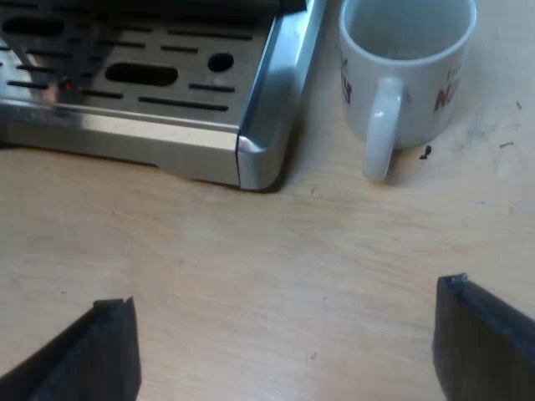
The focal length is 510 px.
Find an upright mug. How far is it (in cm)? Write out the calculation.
Location: (410, 83)
Endpoints: (342, 90), (456, 90)
Size in pixels = 456 - 342 = 114 px
Real size: about 7.6 cm
Depth = focal length * real size / size in pixels = 510 * 7.6 / 114 = 34.0 cm
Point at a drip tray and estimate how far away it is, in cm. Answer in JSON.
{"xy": [125, 134], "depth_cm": 35.8}
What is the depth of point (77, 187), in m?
0.406
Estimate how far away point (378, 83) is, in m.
0.316
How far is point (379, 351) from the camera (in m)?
0.321
